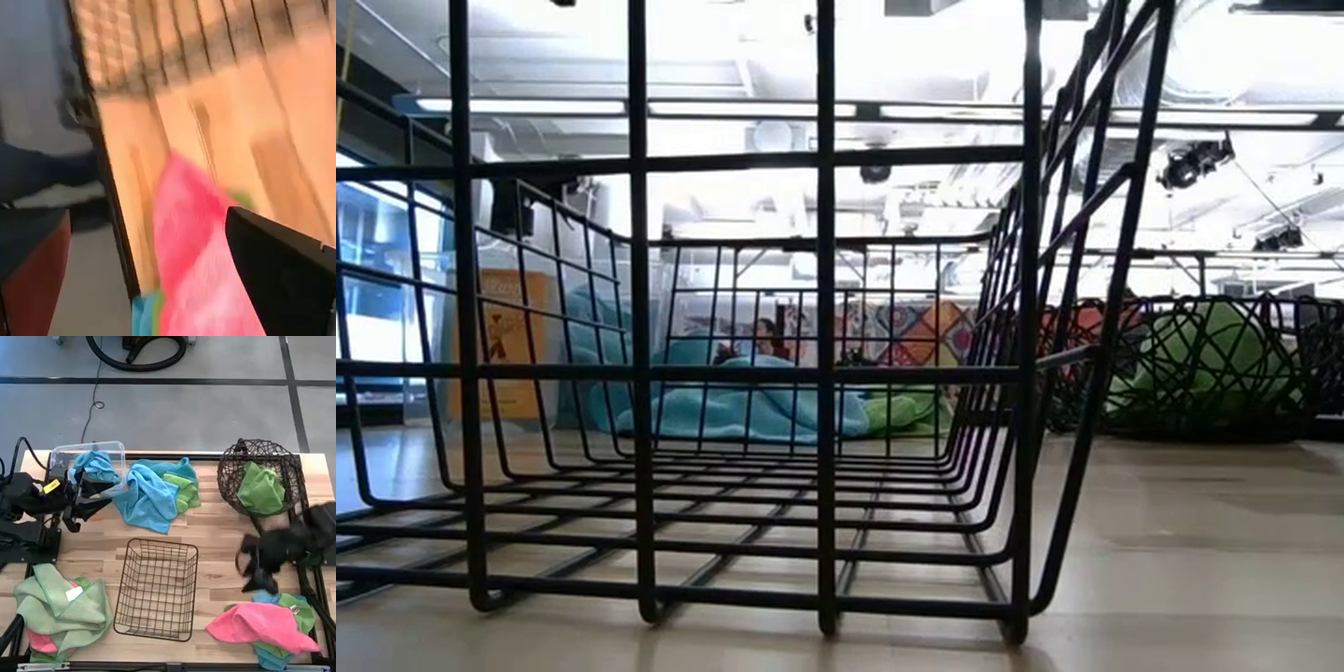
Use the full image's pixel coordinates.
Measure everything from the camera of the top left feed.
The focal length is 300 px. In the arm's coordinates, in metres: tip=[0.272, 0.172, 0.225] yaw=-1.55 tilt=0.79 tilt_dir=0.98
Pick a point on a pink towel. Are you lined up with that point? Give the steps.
Pink towel: at (202, 261)
Going straight down, the gripper lands at: (290, 199)
Gap right in the picture ≈ -0.073 m
Gap up in the picture ≈ -0.063 m
Picture right, in the arm's axes = (cos(yaw), sin(yaw)) = (cos(-1.55), sin(-1.55)) = (0.021, -1.000)
Picture up, in the arm's axes = (-sin(yaw), cos(yaw)) = (1.000, 0.021)
Move = gap right * picture right + gap up * picture up = -0.073 * (0.021, -1.000) + (-0.063) * (1.000, 0.021) = (-0.065, 0.072) m
Target = tip + move = (0.272, 0.172) + (-0.065, 0.072) = (0.207, 0.244) m
Distance to move = sqrt((-0.065)^2 + 0.072^2) = 0.097 m
Lined up (within 0.02 m)? 0.097 >= 0.02, so no
